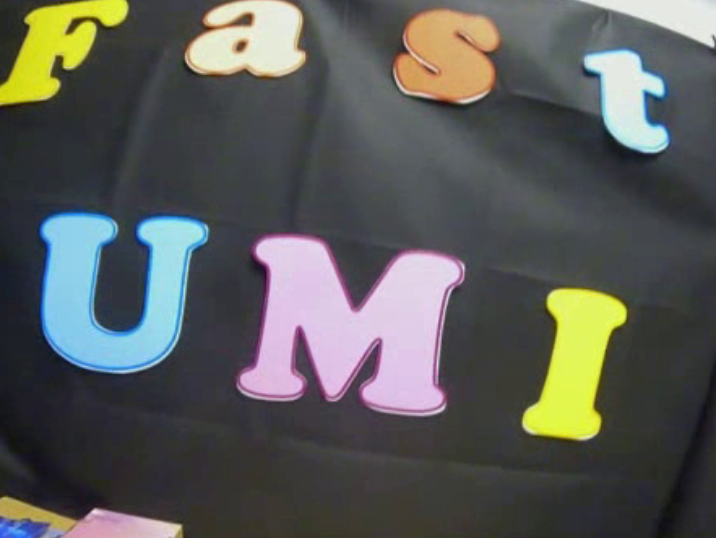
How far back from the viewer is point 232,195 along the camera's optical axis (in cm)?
95.1

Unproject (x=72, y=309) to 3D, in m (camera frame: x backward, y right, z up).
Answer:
(-0.928, -0.552, -0.070)

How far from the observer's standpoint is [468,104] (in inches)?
38.45

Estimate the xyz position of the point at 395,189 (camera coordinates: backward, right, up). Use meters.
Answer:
(-0.947, 0.066, 0.165)

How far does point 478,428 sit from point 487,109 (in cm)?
68.3

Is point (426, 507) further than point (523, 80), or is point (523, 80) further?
point (523, 80)

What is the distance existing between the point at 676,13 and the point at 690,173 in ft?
1.74

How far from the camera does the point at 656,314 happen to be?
911 mm

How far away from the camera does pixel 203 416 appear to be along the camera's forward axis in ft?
2.92

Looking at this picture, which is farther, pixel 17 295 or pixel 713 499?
pixel 17 295

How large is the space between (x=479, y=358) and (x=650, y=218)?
47.1 cm

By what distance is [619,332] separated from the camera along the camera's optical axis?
90.9cm

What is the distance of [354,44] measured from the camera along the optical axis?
0.99 m

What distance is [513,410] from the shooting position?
35.02 inches

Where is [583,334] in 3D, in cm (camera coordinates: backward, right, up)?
(-90.9, 41.3, -12.4)

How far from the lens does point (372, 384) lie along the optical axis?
2.931 ft

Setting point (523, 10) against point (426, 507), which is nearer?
point (426, 507)

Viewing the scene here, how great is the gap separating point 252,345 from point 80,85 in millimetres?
773

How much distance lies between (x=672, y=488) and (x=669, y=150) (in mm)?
796

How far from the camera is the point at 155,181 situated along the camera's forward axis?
96.3 cm

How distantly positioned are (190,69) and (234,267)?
1.632 ft
